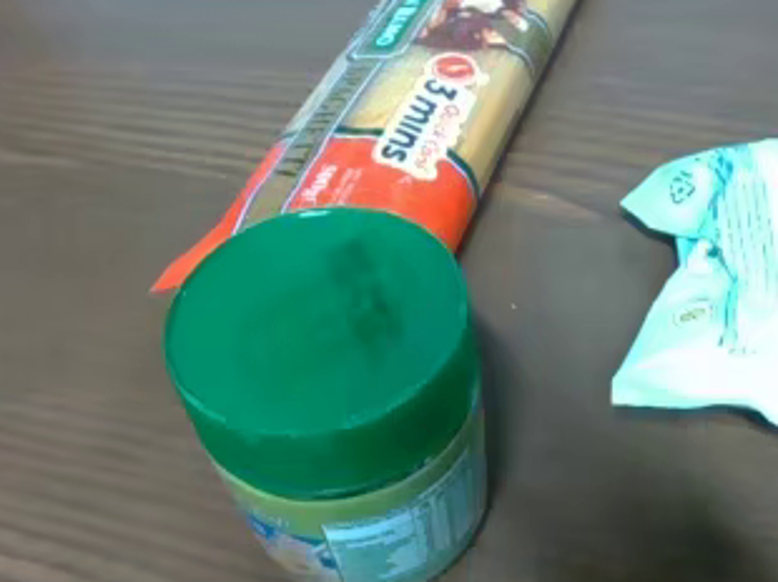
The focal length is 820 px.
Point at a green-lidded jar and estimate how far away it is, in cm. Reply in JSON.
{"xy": [319, 324], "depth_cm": 17.1}
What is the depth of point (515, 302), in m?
0.283
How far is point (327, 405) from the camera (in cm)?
15.8
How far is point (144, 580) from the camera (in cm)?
22.5
